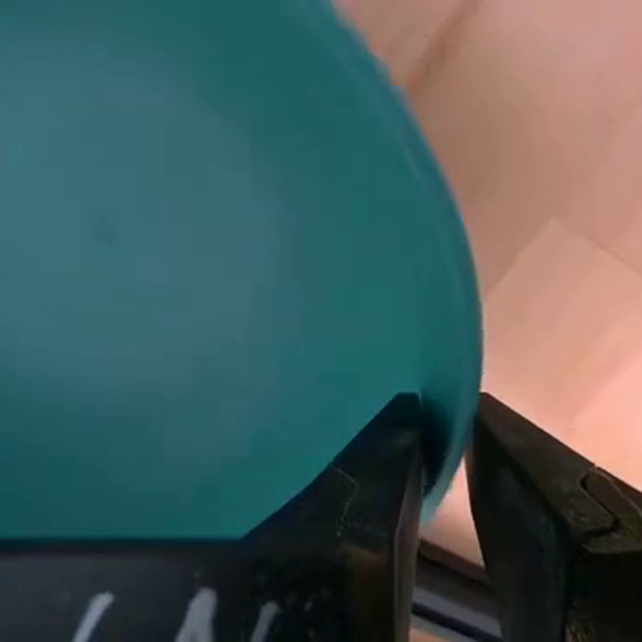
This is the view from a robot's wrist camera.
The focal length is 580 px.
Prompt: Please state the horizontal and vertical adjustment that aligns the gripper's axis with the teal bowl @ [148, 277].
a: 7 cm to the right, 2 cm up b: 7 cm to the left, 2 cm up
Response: b

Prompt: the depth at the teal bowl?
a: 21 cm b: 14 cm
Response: b

